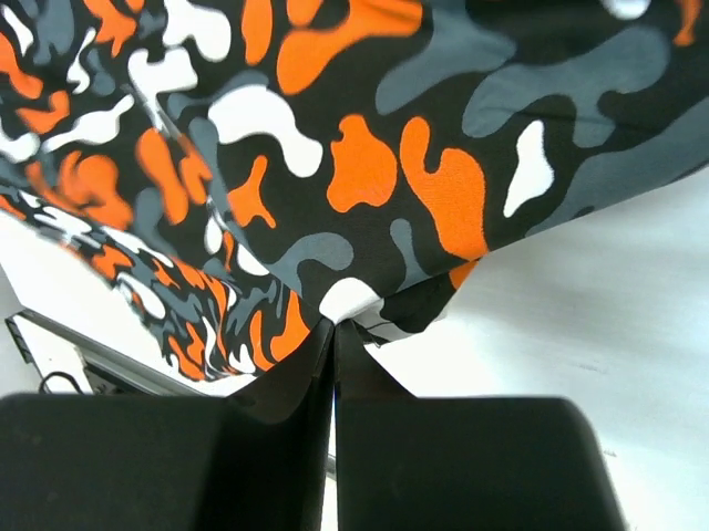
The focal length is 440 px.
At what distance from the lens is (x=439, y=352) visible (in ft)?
0.84

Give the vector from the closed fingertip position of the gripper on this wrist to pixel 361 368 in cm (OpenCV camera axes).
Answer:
(0.8, 0.4, -5.5)

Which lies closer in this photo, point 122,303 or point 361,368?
point 361,368

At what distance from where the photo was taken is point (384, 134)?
0.567 ft

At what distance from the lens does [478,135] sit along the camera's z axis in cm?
15.4

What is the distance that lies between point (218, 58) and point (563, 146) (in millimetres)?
159

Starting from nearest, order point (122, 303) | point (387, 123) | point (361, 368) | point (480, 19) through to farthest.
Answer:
point (361, 368), point (480, 19), point (387, 123), point (122, 303)

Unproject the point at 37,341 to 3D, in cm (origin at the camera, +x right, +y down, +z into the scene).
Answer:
(-51.1, 11.1, 68.9)

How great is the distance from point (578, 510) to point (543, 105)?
14.3 cm

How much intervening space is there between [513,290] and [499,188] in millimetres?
76

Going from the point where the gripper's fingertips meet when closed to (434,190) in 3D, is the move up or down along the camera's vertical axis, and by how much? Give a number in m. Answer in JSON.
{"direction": "up", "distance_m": 0.048}

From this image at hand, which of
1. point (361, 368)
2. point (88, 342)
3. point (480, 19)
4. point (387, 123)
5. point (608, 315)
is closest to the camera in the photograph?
point (361, 368)

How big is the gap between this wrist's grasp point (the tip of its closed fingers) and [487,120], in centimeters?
8.8

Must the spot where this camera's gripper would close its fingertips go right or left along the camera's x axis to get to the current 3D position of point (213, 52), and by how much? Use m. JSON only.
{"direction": "left", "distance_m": 0.061}

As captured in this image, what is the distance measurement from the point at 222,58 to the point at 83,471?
21.3cm

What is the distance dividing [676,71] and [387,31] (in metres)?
0.09

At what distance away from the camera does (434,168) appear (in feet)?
0.54

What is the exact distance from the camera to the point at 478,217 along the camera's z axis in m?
0.16

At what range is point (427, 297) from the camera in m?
0.17

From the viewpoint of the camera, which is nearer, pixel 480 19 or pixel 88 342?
pixel 480 19

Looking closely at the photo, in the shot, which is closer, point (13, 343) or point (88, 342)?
point (88, 342)

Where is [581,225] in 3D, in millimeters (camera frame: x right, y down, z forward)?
(97, -20, 185)

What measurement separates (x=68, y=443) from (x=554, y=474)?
3.5 centimetres

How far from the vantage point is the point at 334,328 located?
12.8cm

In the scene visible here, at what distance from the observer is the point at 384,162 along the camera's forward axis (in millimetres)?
175

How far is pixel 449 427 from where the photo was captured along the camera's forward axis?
1.27 inches

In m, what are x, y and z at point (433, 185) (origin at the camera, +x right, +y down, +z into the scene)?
(0.030, -0.033, 0.167)
